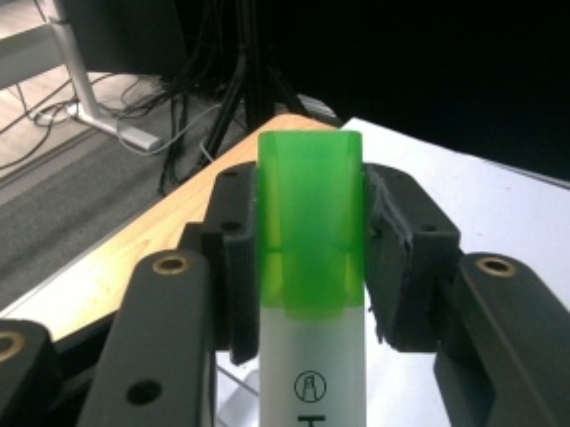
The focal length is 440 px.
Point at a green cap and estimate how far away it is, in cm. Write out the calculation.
Position in the image: (311, 160)
Endpoints: (311, 131), (311, 319)
Size in pixels = 319 - 131 = 188 px
True size: about 4.3 cm
Distance = focal length * true size / size in pixels = 440 * 4.3 / 188 = 10.1 cm
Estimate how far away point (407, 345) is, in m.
0.09
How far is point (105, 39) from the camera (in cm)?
165.5
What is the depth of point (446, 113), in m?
1.14
